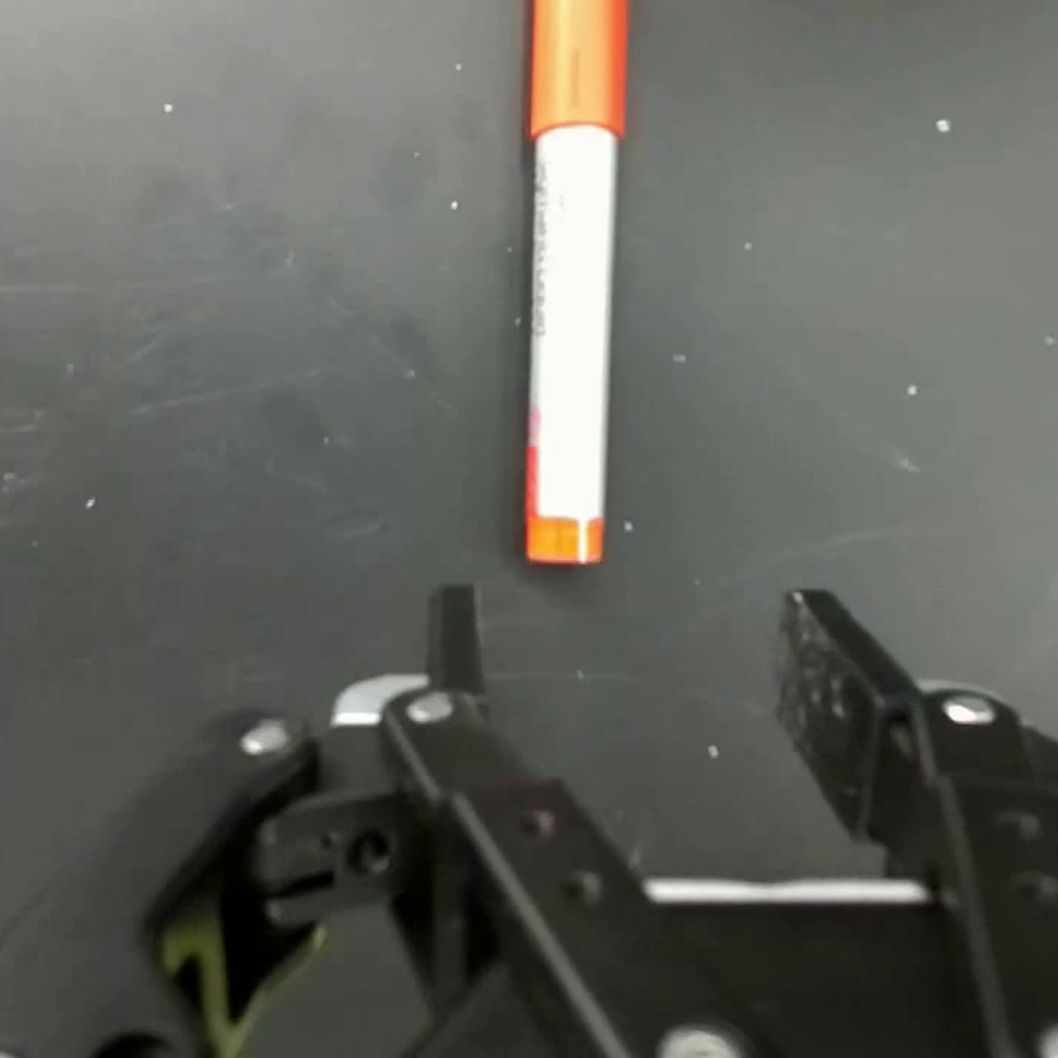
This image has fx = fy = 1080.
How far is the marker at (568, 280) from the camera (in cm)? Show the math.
Physical size ≈ 1.7 cm
Edge pixels: (532, 280), (610, 282)
Size in pixels = √((610 − 532)² + (282 − 280)²) = 78 px
Depth = focal length × physical size / size in pixels = 1080 × 1.7 / 78 = 23.5 cm
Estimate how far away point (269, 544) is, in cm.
24.1
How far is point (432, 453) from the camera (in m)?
0.24
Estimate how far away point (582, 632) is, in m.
0.24
